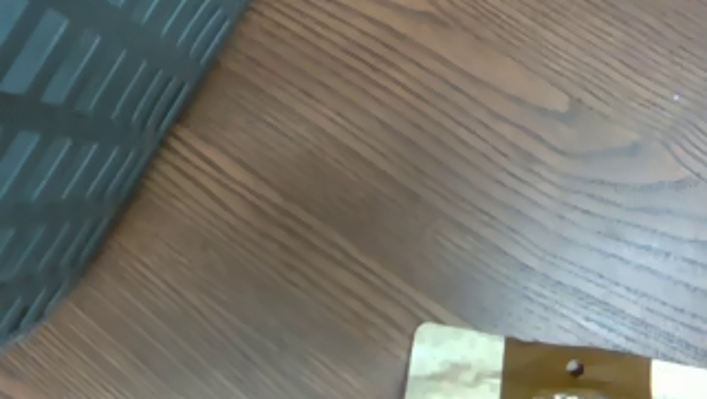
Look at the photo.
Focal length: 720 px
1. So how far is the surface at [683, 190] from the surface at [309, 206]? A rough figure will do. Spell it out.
one hundred eighty-eight millimetres
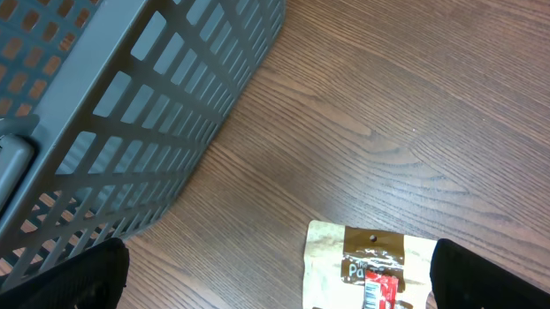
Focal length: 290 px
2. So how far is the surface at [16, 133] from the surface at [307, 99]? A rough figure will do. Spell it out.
three hundred five millimetres
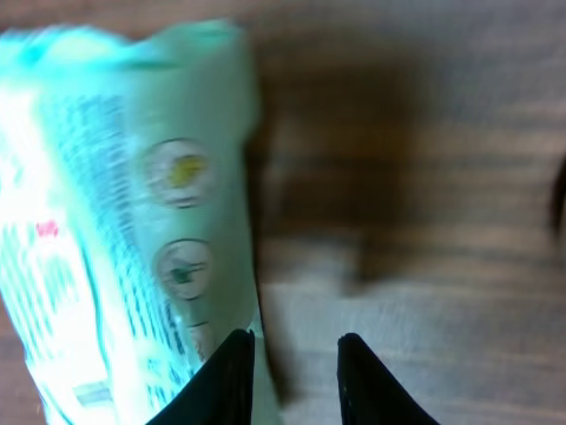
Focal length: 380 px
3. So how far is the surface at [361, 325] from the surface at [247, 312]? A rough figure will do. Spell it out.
thirty-four millimetres
